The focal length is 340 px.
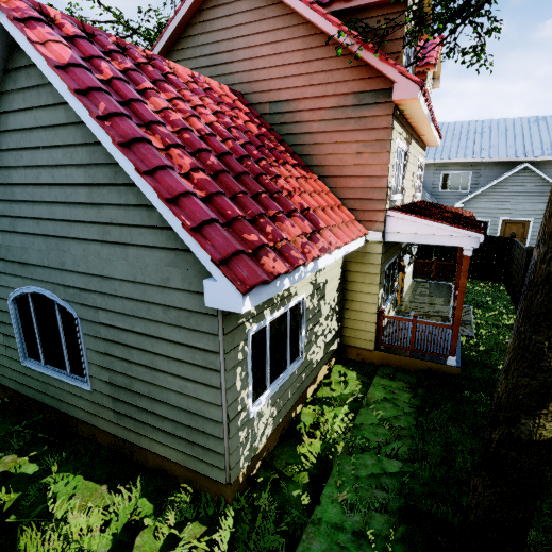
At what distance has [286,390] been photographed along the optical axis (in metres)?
6.07

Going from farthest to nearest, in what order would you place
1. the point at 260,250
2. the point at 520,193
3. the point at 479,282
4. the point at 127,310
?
the point at 520,193
the point at 479,282
the point at 127,310
the point at 260,250

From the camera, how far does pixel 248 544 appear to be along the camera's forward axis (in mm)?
4187

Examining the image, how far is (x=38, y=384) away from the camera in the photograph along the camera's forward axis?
21.5 feet

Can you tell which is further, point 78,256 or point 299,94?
point 299,94

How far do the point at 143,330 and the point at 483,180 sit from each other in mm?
25625

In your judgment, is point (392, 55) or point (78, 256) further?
point (392, 55)

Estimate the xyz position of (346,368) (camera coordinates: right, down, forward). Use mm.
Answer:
(1780, 2335, 8460)

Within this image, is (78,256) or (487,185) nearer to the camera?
(78,256)

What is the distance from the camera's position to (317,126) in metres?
8.00

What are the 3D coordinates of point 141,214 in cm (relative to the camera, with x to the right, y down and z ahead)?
(-166, -76, 433)

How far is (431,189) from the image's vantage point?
24.8m

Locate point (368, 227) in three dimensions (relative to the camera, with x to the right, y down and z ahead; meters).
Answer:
(2.19, -1.15, 7.93)

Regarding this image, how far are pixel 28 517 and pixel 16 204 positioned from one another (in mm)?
4569

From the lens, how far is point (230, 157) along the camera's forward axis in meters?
5.38

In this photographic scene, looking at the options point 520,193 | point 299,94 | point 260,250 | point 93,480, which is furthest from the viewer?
point 520,193

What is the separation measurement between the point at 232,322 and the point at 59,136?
343 cm

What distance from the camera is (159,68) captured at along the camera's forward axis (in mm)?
6150

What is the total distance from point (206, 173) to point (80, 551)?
5054mm

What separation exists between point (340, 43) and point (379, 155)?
2.49 metres

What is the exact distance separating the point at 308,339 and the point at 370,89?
546 cm

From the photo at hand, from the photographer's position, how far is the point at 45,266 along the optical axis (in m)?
5.56

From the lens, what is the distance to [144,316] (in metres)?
4.70
